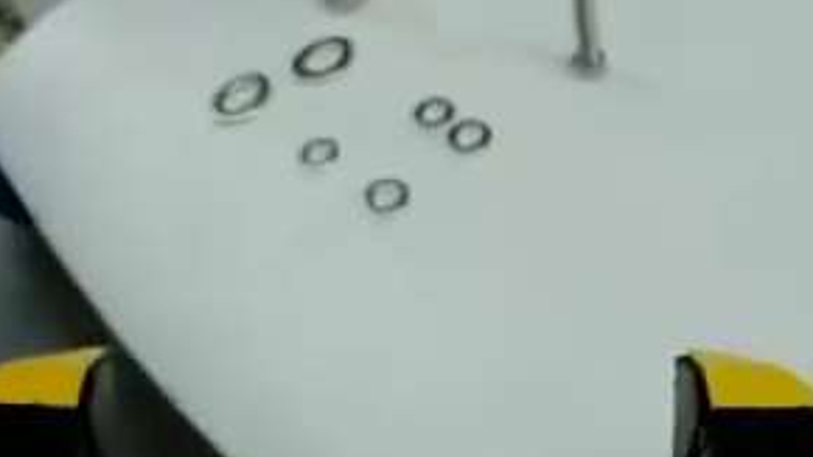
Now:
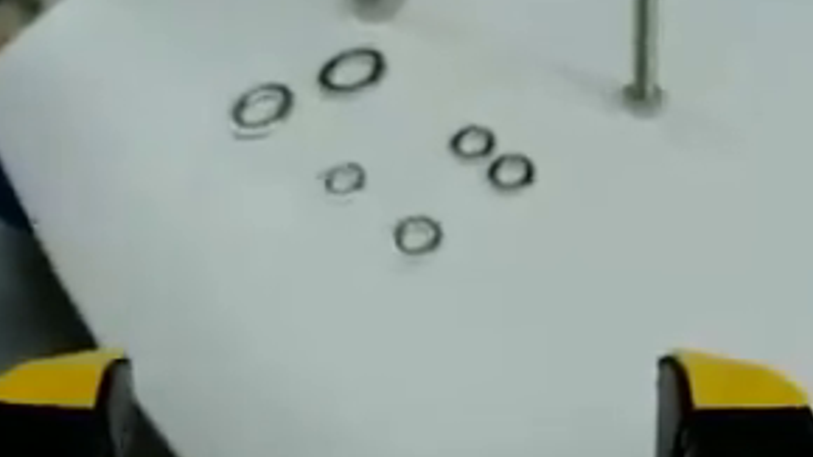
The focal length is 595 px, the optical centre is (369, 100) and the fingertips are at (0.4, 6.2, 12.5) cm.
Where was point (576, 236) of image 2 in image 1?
[532, 194]
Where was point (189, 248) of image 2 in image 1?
[179, 226]
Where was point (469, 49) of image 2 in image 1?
[431, 30]
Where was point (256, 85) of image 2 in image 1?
[235, 76]
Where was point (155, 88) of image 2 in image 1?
[141, 86]
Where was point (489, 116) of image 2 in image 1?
[448, 87]
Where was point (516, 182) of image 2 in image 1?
[474, 144]
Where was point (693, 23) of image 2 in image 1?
[642, 0]
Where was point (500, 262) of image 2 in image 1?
[463, 218]
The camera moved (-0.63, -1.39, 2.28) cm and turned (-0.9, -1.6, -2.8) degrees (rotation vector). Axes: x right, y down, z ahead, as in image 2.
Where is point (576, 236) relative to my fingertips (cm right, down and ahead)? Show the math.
Match in image 1: (532, 194)
Lens distortion: too large to triangulate
Depth ≈ 19.6 cm
Right of the camera ≈ 7.2 cm
Down from the camera ≈ 4.8 cm
From the fingertips = (right, down, depth) − fingertips = (7.2, 4.8, 19.6) − (0.4, 6.2, 12.5) = (6.8, -1.4, 7.1) cm
Between the fingers? no
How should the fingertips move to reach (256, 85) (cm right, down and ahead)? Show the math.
Match in image 1: (235, 76)
Lens distortion: small
Without the rotation = (235, 76) rotated by (0.9, 1.6, 2.8) degrees = (254, 61)
Shift in y = 61 − 85 = -24 px
Pixels from centre = 61 − 100 = -39 px
Depth = (focal length × move down − pixels from centre × move ahead) / shift = (595 × (-1.39) − (-39) × 2.28) / (-24) = (-827.05 − (-88.92)) / (-24) = -738.13 / (-24) = 30.8 cm
Right of the camera = (x − centre x) × depth / focal length = (256 − 369) × 30.8 / 595 = -5.8 cm
Down from the camera = (y − centre y) × depth / focal length = (85 − 100) × 30.8 / 595 = -0.8 cm
From the fingertips = (right, down, depth) − fingertips = (-5.8, -0.8, 30.8) − (0.4, 6.2, 12.5) = (-6.2, -7.0, 18.3) cm
Between the fingers? no
